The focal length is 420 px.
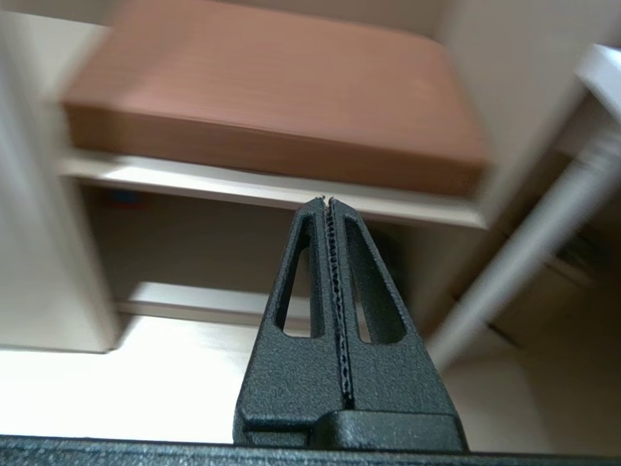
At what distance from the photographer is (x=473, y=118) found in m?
0.758

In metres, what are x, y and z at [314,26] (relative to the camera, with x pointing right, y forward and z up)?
(0.005, 0.885, 0.435)

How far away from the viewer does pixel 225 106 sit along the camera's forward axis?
64.1 cm

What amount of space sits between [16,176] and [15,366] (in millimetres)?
516

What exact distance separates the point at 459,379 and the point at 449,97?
63.6cm

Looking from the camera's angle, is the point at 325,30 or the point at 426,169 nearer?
the point at 426,169

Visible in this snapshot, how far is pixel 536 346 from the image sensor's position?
1098 mm

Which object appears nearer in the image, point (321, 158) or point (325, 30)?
point (321, 158)

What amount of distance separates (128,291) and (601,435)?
1117mm

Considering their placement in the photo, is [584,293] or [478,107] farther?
[584,293]

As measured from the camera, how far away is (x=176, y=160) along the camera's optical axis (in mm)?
672

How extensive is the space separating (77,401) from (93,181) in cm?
46.4

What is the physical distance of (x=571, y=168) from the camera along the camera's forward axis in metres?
0.624

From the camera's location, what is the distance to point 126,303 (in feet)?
2.928

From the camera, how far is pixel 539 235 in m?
0.627

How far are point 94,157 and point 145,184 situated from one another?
9.8cm

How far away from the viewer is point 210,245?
101.1 centimetres

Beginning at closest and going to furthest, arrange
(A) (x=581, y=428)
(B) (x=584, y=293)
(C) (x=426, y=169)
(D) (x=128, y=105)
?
(D) (x=128, y=105), (C) (x=426, y=169), (A) (x=581, y=428), (B) (x=584, y=293)

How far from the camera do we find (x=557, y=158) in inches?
24.05

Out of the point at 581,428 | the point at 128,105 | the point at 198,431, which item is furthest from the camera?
the point at 581,428

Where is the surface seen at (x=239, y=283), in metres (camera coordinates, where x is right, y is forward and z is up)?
(-0.168, 0.966, -0.119)

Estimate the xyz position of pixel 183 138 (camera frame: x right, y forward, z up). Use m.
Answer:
(-0.199, 0.640, 0.146)

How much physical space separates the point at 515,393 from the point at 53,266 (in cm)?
101.2
